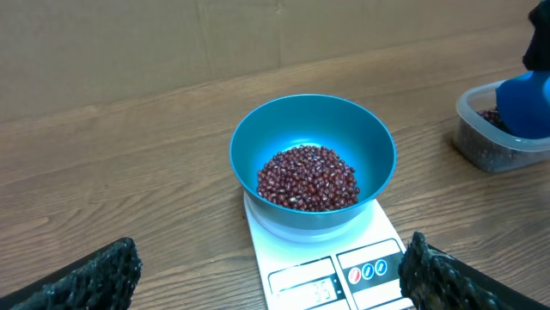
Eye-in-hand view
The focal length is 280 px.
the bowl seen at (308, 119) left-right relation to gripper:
right
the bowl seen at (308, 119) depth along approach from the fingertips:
10.8 inches
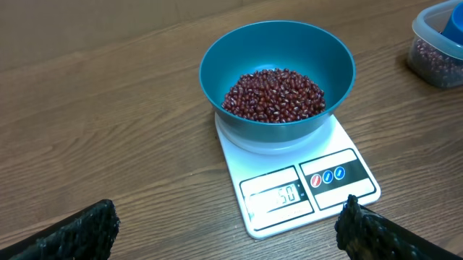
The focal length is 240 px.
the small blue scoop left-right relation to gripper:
right
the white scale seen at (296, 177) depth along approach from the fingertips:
5.8 inches
